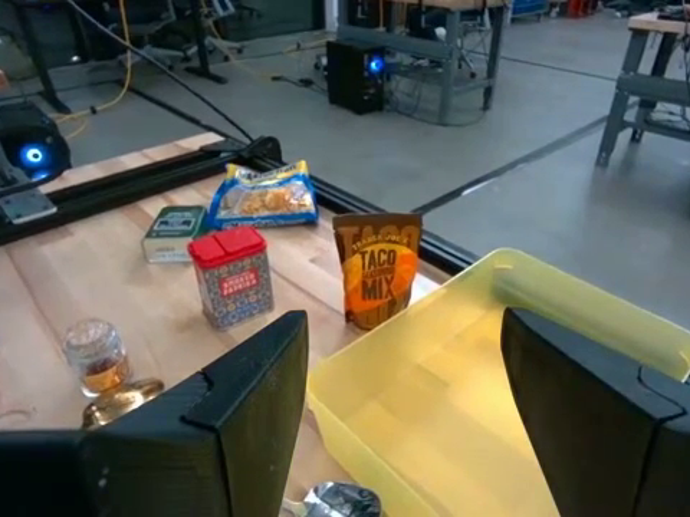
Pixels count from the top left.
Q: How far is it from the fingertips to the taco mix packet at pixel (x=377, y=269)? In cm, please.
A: 32 cm.
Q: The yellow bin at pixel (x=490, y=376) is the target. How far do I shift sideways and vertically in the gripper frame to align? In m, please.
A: Right by 0.09 m; down by 0.19 m.
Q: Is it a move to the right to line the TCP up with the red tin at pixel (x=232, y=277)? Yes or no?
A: No.
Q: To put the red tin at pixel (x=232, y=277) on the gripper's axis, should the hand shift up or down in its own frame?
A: Down.
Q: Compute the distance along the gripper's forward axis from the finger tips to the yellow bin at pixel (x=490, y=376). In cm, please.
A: 25 cm.
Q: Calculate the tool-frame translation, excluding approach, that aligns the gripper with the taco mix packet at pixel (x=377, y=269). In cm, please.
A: Left by 1 cm; down by 11 cm.
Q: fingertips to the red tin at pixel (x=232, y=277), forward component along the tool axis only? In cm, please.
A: 30 cm.
